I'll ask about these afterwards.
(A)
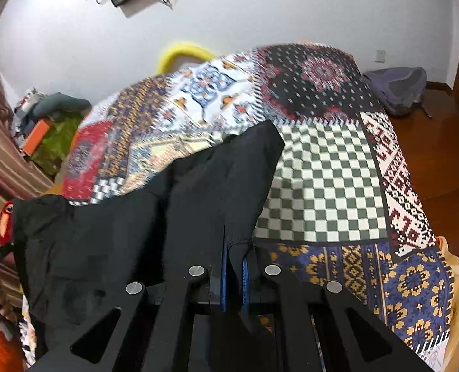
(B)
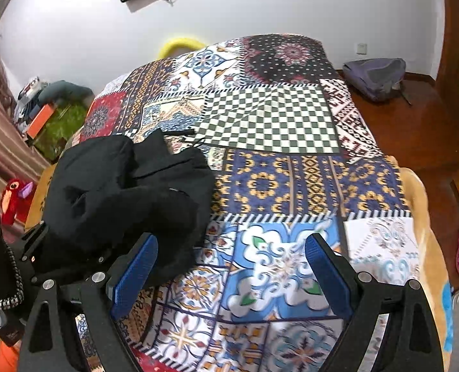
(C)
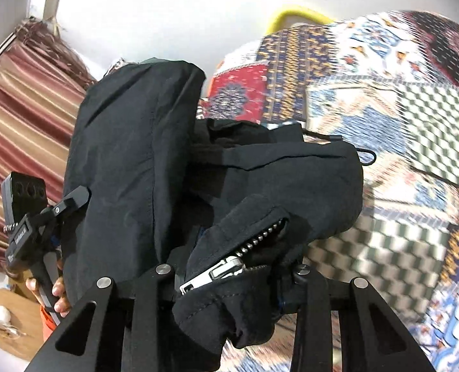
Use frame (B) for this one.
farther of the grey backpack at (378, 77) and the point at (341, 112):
The grey backpack at (378, 77)
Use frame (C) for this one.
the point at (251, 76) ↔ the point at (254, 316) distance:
442 millimetres
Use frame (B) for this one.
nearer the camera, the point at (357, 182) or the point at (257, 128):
The point at (357, 182)
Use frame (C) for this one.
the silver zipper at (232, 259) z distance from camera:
76 millimetres
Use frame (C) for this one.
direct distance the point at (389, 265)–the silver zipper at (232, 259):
173 millimetres
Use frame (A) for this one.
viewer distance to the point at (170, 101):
368 millimetres
